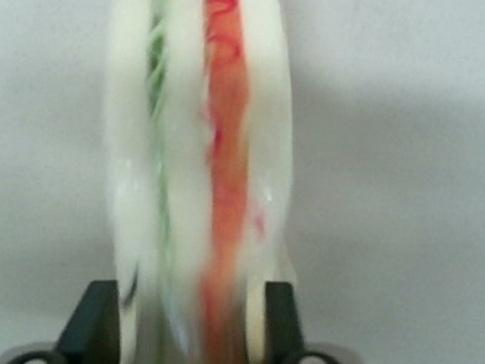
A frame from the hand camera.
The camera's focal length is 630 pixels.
(1) How far does the camera sit from the sandwich at [204, 136]?
Solution: 15.9 cm
(2) Can you tell how far pixel [406, 56] is from the camera?
Solution: 22.5 cm
(3) Let me know how far beyond pixel [283, 185] pixel [443, 52] sits along the viewing direction.
Solution: 6.3 cm
(4) In this picture, how far from the camera is pixel [201, 27]?
Solution: 15.7 cm
(5) From this vantage point, how far off is pixel [10, 327]?
Solution: 25.5 cm
(6) Length of the straight line joining the sandwich at [204, 136] and pixel [406, 56]?
Solution: 10.2 cm
(7) Measure the straight-line distance from pixel [467, 111] to pixel [306, 123].
Solution: 6.1 cm
(8) Camera-to-pixel [467, 111] range?
Solution: 23.3 cm
